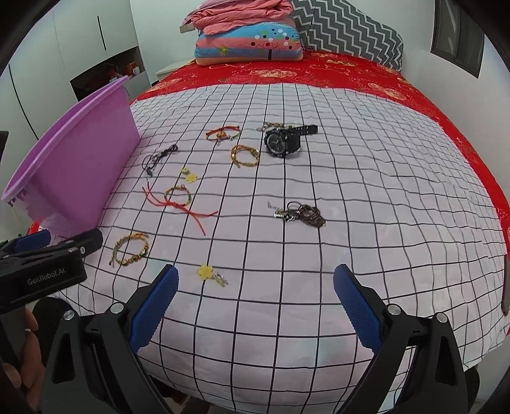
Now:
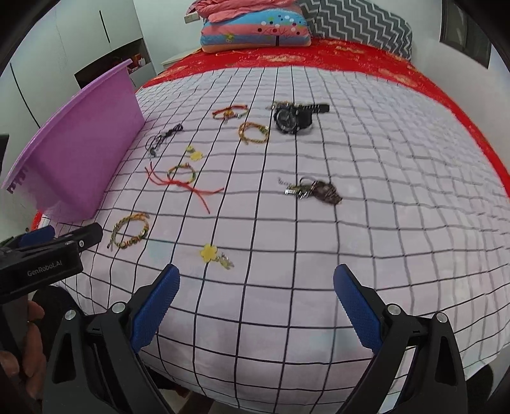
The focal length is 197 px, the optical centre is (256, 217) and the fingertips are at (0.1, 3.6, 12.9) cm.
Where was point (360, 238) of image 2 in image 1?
[341, 257]
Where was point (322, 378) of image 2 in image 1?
[309, 381]
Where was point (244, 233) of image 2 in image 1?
[236, 254]
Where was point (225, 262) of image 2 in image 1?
[220, 280]
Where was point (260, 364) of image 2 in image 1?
[254, 369]
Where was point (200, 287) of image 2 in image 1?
[198, 302]
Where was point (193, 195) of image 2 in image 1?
[189, 217]
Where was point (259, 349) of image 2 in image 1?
[252, 355]
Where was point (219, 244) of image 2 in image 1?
[214, 264]
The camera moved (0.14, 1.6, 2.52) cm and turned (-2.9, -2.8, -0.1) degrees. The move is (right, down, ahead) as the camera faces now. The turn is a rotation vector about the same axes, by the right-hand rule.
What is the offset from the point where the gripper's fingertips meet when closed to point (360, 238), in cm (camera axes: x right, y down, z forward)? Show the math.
Same point in image 1: (341, 257)
Lens distortion: too large to triangulate
Depth ≈ 20.1 cm
Right of the camera ≈ 11.9 cm
Down from the camera ≈ 2.4 cm
Offset = (right, down, depth) − fingertips = (11.9, 2.4, 20.1) − (0.1, 3.6, 12.9) = (11.8, -1.2, 7.2) cm
Between the fingers? no
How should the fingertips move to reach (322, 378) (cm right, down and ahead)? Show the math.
Same point in image 1: (309, 381)
Lens distortion: too large to triangulate
Depth ≈ 13.2 cm
Right of the camera ≈ 6.3 cm
Down from the camera ≈ 15.4 cm
Offset = (right, down, depth) − fingertips = (6.3, 15.4, 13.2) − (0.1, 3.6, 12.9) = (6.2, 11.8, 0.3) cm
Between the fingers? no
